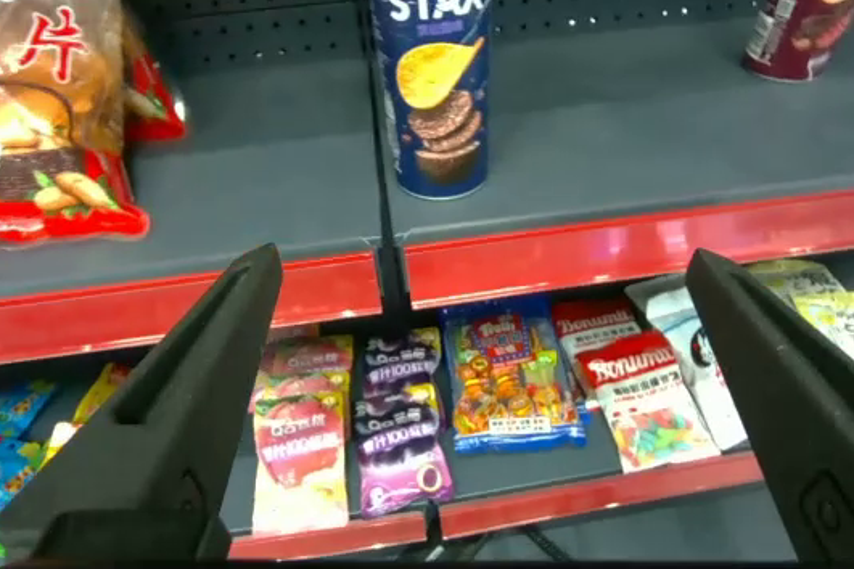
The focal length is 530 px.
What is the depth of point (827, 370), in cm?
9.2
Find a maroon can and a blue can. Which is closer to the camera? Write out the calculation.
Maroon can: at (804, 20), depth ≈ 42.0 cm
Blue can: at (433, 28), depth ≈ 27.6 cm
Depths: 27.6 < 42.0
Closer: blue can
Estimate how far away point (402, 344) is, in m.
0.767
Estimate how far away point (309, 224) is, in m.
0.340
